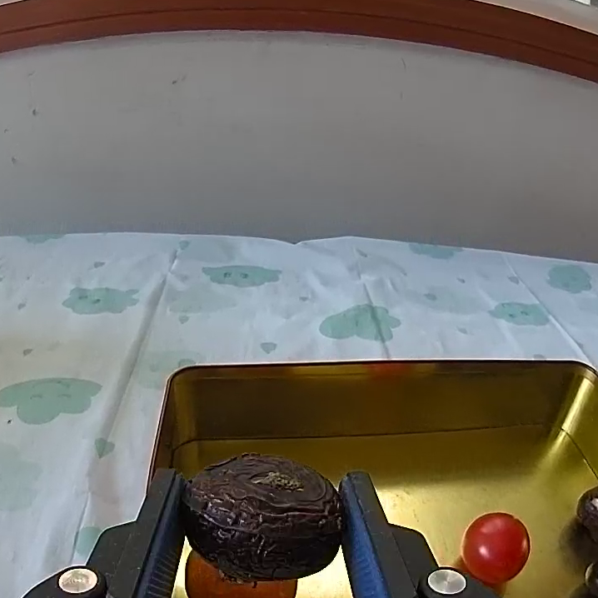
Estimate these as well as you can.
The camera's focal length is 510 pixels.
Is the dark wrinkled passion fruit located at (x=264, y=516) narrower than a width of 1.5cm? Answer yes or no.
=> no
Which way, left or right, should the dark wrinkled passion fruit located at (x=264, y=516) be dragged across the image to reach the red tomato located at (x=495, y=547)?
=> right
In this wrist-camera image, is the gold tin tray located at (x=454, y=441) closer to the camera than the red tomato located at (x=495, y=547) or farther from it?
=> farther
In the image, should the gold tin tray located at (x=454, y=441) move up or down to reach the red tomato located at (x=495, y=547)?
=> down
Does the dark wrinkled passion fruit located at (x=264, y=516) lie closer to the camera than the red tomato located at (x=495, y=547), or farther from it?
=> closer
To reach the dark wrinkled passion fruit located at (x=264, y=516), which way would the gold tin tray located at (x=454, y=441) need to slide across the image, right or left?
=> left
